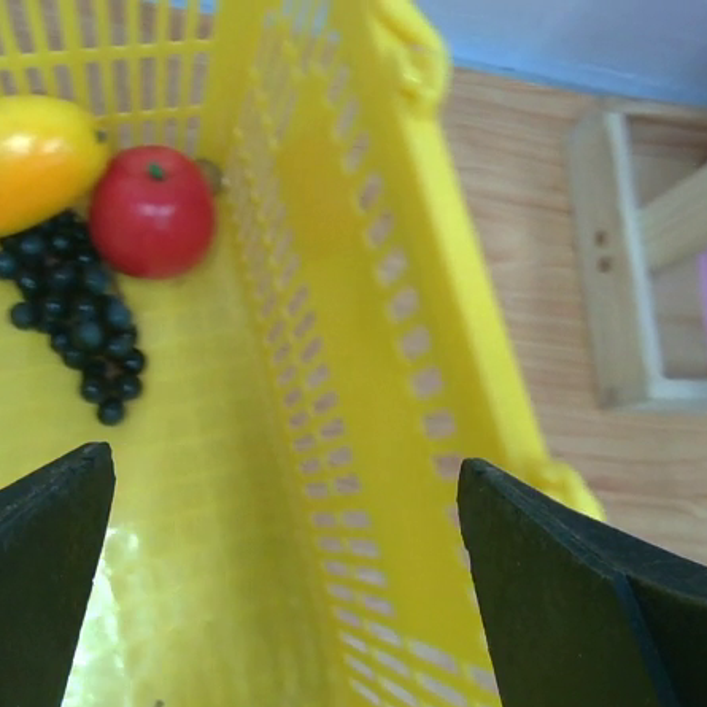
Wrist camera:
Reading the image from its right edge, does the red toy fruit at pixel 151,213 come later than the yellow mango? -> no
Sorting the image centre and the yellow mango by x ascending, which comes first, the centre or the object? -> the object
